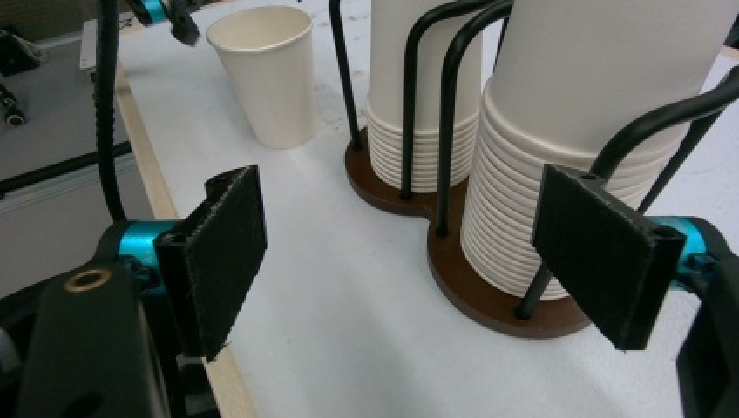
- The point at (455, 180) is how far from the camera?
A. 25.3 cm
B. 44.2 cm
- A.
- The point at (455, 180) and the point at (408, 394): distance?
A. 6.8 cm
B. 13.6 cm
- B.
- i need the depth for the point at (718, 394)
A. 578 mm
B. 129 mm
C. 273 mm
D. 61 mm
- D.
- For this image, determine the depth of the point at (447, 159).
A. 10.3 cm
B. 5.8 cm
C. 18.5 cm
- C.
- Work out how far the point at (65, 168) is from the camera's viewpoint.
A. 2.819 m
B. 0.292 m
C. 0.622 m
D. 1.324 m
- D.
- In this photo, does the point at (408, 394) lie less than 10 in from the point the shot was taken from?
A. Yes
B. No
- A.
